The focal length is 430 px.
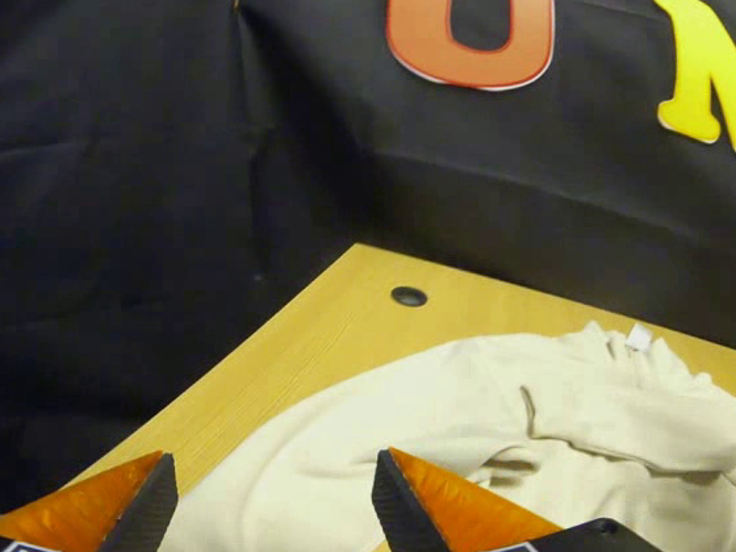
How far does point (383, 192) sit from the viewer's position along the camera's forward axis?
0.724 meters

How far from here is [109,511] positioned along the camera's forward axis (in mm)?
81

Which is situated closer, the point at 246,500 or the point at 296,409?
the point at 246,500

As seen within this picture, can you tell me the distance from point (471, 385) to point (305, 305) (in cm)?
25.2

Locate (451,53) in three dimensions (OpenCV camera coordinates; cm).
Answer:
(15.1, -40.0, 58.0)

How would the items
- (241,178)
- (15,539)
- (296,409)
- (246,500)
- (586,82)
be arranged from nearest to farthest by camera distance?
(15,539), (246,500), (296,409), (586,82), (241,178)

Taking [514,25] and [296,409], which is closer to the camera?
[296,409]

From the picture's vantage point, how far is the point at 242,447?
0.989 feet

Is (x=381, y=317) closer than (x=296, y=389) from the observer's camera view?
No

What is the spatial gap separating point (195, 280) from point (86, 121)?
423 millimetres

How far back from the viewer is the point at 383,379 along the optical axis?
1.375 feet

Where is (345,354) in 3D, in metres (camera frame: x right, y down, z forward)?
(-0.024, 0.099, 0.462)

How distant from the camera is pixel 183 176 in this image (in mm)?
702

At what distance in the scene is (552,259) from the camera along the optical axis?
65.0 centimetres

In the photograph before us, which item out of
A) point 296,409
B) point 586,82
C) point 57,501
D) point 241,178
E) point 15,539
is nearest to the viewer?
point 15,539

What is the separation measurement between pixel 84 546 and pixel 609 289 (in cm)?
74.0

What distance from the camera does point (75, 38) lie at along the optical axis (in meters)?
0.465

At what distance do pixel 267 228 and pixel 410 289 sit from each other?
0.365 m

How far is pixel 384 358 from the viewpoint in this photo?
0.467 m

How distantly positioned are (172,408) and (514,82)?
26.38 inches

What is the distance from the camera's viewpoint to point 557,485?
29.2 centimetres

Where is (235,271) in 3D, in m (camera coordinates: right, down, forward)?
(-0.278, -0.012, 0.856)

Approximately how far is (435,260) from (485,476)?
492 mm
